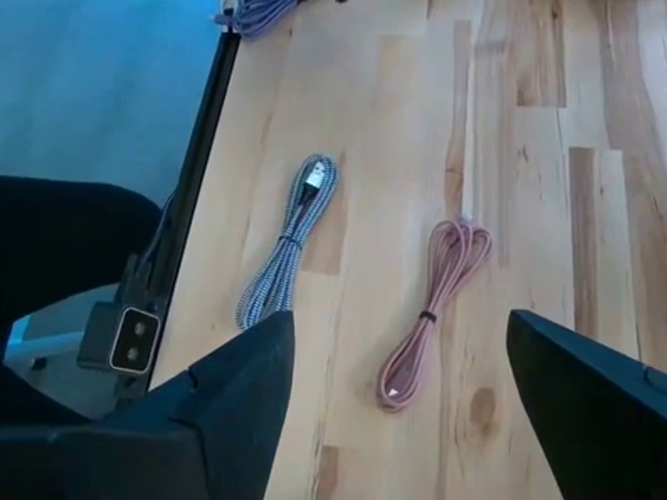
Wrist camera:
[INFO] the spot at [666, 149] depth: 36 centimeters
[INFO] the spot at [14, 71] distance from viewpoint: 168 centimeters
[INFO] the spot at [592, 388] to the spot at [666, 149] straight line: 39 centimeters
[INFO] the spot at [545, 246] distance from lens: 34 centimeters
